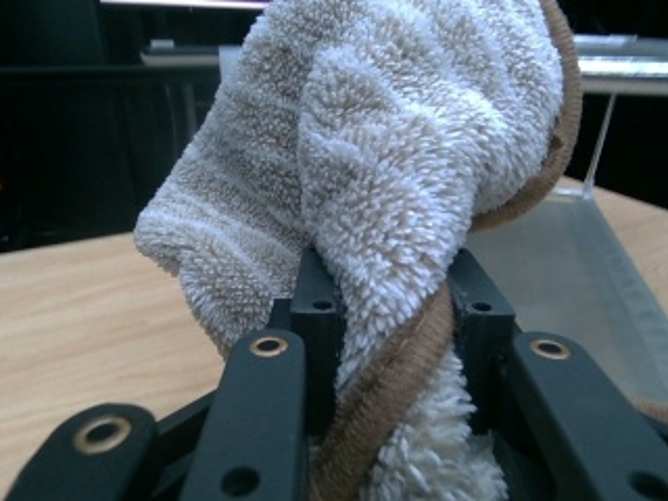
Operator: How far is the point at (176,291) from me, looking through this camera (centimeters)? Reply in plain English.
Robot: The point at (176,291) sits 39.1 cm from the camera.
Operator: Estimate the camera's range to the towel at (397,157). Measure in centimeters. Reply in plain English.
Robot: The camera is separated from the towel at (397,157) by 8.6 cm.
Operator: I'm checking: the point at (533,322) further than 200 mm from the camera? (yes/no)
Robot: Yes
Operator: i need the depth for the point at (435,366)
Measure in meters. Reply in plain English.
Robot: The point at (435,366) appears at a camera distance of 0.078 m.
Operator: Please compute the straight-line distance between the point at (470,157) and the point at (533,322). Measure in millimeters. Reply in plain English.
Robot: The point at (470,157) and the point at (533,322) are 310 mm apart.
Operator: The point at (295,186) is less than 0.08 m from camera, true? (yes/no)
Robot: No
